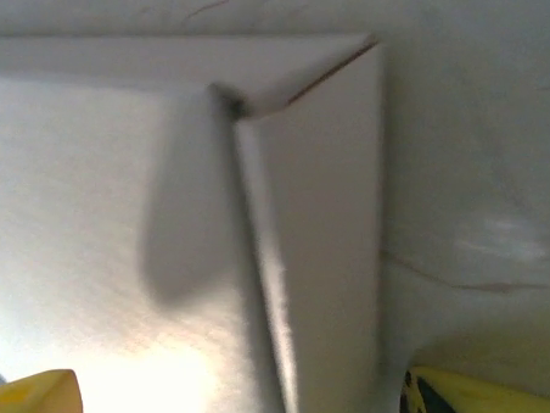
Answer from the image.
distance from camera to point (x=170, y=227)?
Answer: 7.0 cm
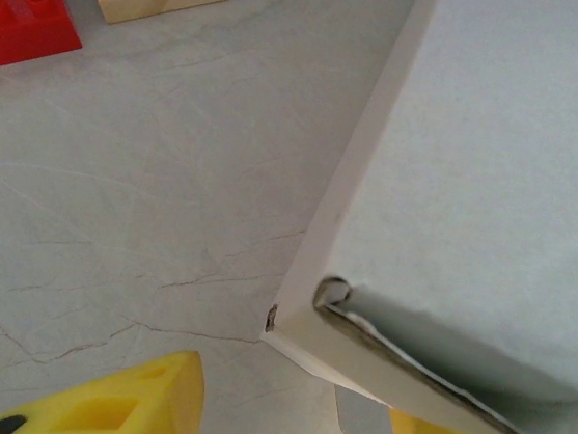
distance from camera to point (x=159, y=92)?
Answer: 18.0 cm
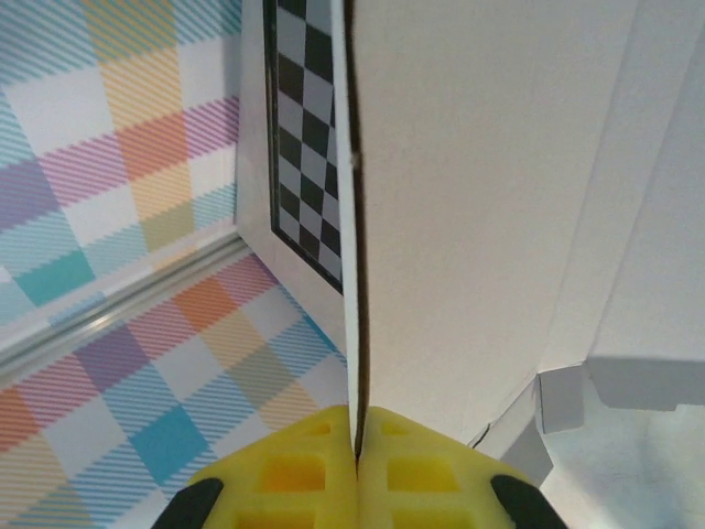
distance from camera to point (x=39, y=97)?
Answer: 42.3 cm
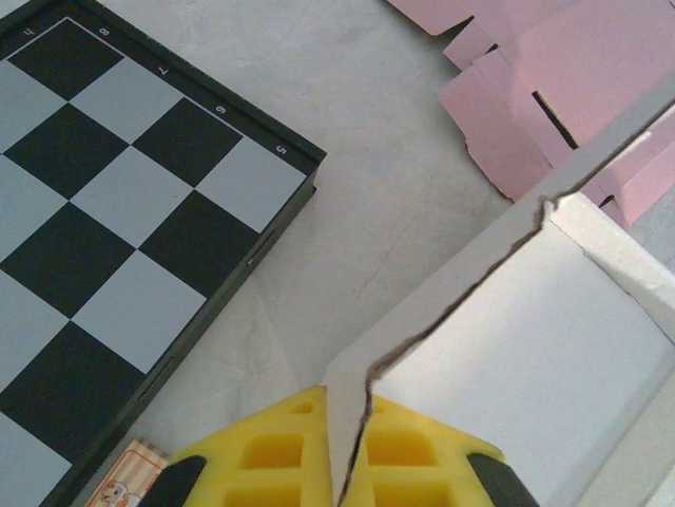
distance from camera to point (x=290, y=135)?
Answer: 22.0 cm
